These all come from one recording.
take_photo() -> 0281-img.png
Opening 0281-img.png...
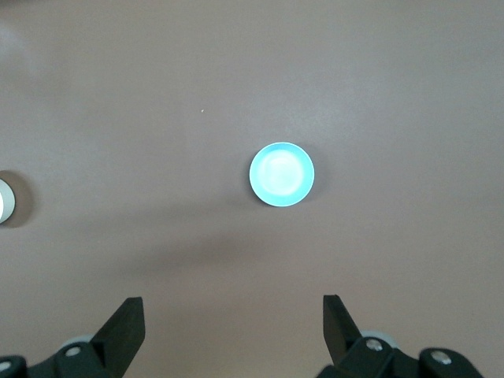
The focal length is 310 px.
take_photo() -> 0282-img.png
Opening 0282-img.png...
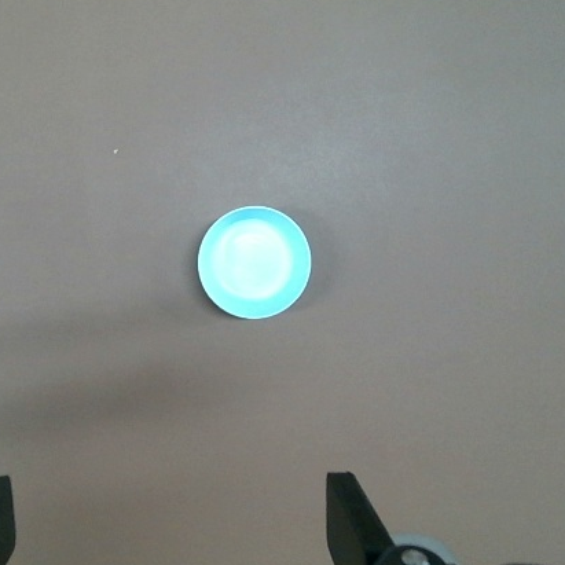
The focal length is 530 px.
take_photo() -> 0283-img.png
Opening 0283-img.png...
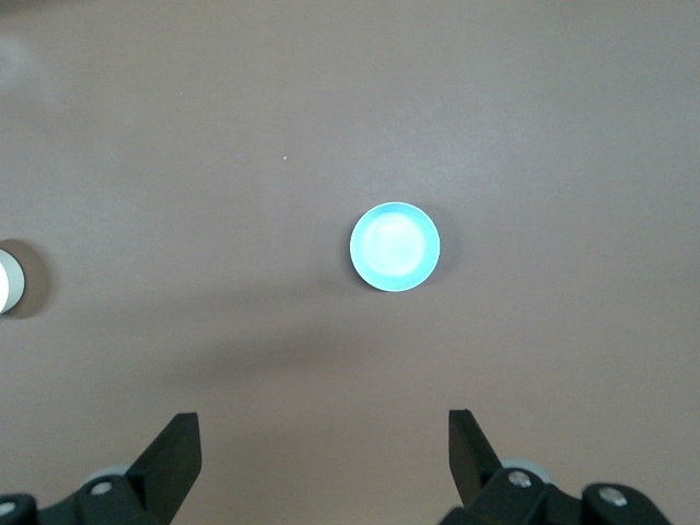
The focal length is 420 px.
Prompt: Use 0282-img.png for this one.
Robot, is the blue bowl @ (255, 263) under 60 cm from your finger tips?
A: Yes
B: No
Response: A

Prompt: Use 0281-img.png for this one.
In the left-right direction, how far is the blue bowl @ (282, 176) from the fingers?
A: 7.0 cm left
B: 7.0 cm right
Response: B

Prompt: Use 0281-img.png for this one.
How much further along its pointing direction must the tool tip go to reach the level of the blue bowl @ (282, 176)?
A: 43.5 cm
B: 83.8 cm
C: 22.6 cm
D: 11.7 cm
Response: A

